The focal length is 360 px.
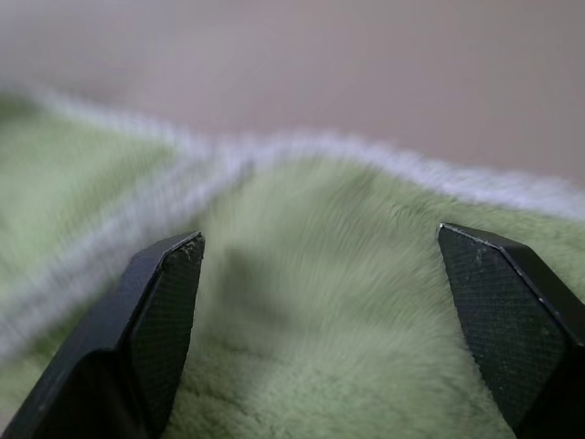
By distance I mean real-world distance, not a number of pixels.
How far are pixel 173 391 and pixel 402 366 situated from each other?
52 millimetres

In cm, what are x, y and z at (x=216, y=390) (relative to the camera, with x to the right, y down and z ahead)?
(-1.7, 4.1, 8.6)

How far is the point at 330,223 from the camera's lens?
0.115m

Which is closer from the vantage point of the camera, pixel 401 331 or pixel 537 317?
pixel 537 317

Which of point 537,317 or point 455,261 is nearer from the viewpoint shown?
point 537,317

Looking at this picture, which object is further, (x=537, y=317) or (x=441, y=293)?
(x=441, y=293)

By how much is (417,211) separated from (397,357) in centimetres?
4.7

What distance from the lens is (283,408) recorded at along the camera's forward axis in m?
0.080

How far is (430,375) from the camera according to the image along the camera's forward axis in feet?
0.274

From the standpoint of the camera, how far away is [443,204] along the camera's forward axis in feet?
0.377

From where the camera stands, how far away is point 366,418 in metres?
0.078

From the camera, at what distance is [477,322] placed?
79 mm

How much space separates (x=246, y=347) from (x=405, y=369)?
0.039m

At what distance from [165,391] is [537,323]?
69 mm

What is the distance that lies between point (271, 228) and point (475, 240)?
0.199 ft

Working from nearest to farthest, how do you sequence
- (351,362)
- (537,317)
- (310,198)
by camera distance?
1. (537,317)
2. (351,362)
3. (310,198)

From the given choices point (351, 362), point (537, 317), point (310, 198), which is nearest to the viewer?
point (537, 317)

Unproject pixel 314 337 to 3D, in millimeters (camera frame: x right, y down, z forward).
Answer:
(7, 30, 92)

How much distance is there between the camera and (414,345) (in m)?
0.089

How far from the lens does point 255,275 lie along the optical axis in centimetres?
10.9

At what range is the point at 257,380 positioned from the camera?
84 mm

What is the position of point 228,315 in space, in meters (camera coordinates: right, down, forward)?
(-0.017, 0.027, 0.102)

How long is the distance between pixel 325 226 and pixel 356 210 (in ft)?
0.037
